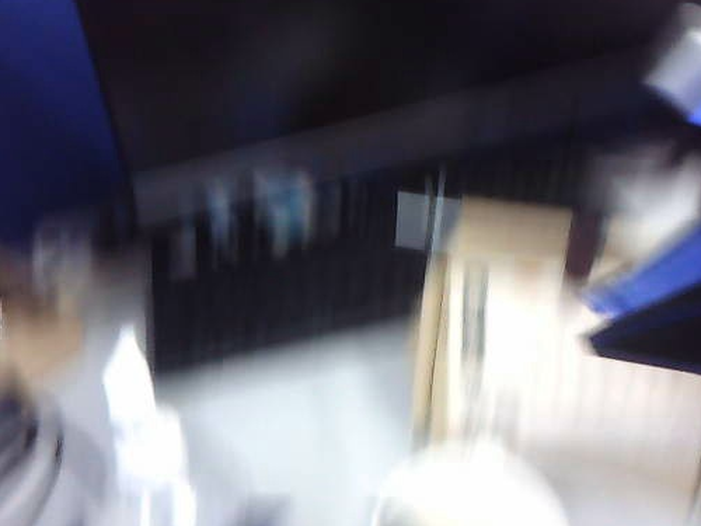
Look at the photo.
Question: Need the closer of the point at [325, 516] and the point at [27, 225] to the camera.
Answer: The point at [325, 516].

Question: How do the point at [124, 286] and the white ceramic cup located at [471, 523] compare, which is closer to the camera?
Answer: The white ceramic cup located at [471, 523].

Question: Which has more distance from the camera: the point at [94, 498] or the point at [133, 403]?
Answer: The point at [94, 498].

Question: i need the depth for the point at [332, 337]
A rough figure will do.
Answer: About 53 centimetres.

Question: How distant is the point at [124, 286] from the white ceramic cup located at [471, 523]? A rough figure will do.
Answer: About 39 centimetres.

Question: What's the distance from my viewpoint to the point at [42, 473]? A rough figure will do.
Answer: About 47 centimetres.

